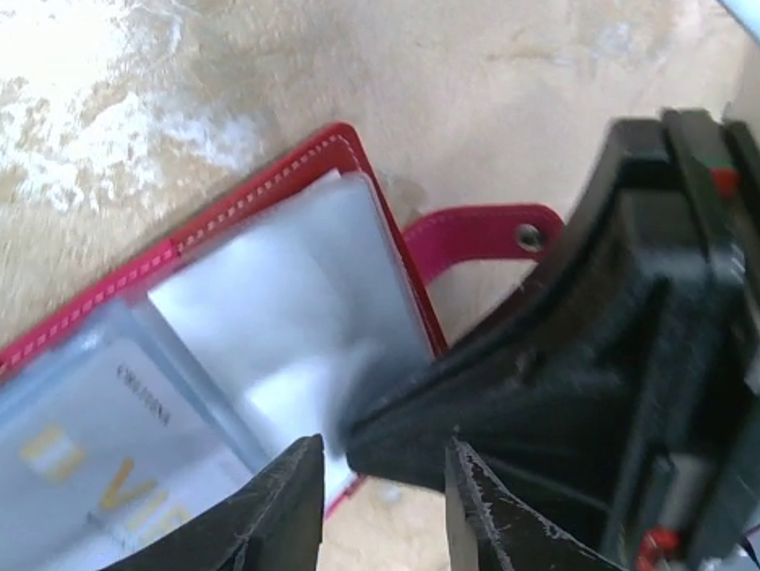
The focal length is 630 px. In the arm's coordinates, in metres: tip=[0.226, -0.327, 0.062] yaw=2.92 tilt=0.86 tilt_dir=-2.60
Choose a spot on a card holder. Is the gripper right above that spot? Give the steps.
Card holder: pixel (253, 333)
Where the gripper would land: (289, 399)
Gap right in the picture: about -0.010 m
Gap up in the picture: about 0.021 m
Picture right, in the arm's axes = (cos(yaw), sin(yaw)) = (cos(2.92), sin(2.92)) = (-0.976, 0.220)
Picture up, in the arm's axes = (-sin(yaw), cos(yaw)) = (-0.220, -0.976)
Move = gap right * picture right + gap up * picture up = -0.010 * (-0.976, 0.220) + 0.021 * (-0.220, -0.976) = (0.005, -0.023) m
New position = tip + move = (0.226, -0.327) + (0.005, -0.023) = (0.231, -0.350) m
Distance to move = sqrt(0.005^2 + (-0.023)^2) = 0.024 m
Lined up (within 0.02 m)? 0.024 >= 0.02, so no
